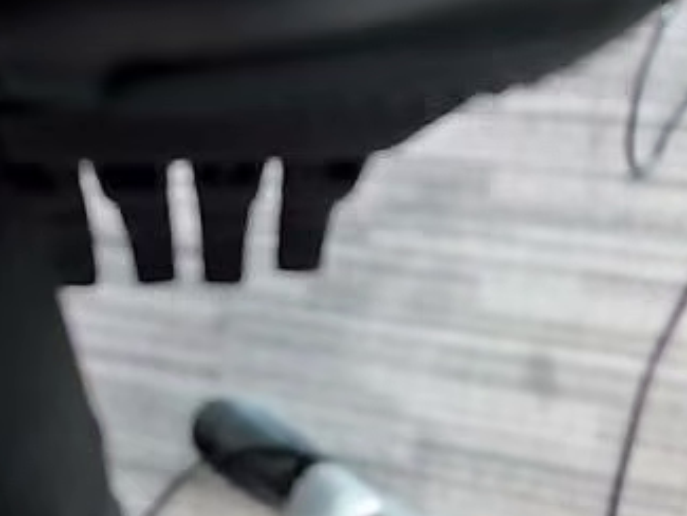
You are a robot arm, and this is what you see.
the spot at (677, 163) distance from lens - 62.0 centimeters
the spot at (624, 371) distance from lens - 58.2 centimeters
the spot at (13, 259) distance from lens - 6.2 centimeters
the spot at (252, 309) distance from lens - 58.6 centimeters
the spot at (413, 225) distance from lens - 61.1 centimeters
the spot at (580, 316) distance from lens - 59.2 centimeters
